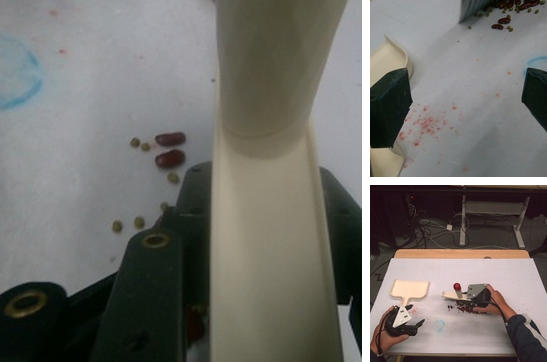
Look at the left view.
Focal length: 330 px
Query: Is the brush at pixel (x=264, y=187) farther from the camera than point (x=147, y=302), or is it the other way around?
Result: brush at pixel (x=264, y=187)
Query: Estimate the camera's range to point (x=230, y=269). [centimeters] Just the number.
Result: 7.4
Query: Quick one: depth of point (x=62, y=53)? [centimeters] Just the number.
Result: 18.5
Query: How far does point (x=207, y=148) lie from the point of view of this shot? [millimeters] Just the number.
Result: 178
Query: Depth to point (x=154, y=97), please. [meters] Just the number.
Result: 0.186
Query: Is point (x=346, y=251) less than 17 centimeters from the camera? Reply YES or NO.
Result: YES
